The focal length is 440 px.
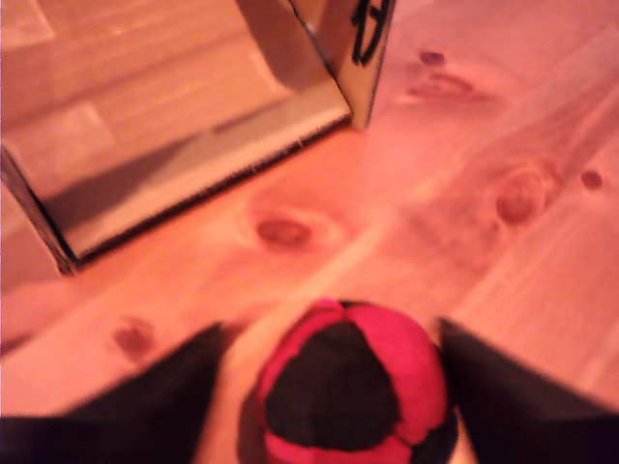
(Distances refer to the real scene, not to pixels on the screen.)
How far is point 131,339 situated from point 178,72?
10.6 cm

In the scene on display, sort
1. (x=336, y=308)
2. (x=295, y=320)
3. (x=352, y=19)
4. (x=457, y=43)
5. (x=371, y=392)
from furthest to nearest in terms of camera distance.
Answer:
(x=457, y=43)
(x=352, y=19)
(x=295, y=320)
(x=336, y=308)
(x=371, y=392)

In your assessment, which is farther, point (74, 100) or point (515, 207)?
point (515, 207)

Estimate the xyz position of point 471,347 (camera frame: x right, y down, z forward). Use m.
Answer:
(0.038, 0.027, 0.105)

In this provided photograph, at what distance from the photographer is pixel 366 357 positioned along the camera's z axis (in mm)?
111

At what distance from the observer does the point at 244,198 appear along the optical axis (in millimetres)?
187

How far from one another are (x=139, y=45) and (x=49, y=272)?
93 mm

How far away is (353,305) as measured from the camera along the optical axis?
12.8 centimetres

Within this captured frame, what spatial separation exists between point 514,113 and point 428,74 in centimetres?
5.0

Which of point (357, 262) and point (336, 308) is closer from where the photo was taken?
point (336, 308)

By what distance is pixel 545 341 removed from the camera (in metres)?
0.161

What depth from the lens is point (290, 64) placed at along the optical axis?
0.653ft

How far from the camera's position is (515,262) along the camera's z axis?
0.588ft

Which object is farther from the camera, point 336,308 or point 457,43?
point 457,43

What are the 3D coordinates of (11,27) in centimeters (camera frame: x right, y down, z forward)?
(-10.6, -7.4, 15.3)

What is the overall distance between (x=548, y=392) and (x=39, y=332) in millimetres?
152

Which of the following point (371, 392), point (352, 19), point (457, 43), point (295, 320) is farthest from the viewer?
point (457, 43)

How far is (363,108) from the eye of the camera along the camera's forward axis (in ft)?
0.677

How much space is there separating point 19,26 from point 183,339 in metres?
0.125

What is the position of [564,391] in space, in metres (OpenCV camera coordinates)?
(0.048, 0.030, 0.084)

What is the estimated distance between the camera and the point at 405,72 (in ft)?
0.802

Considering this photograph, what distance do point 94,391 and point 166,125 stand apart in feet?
0.327

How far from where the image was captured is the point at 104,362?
5.71 inches
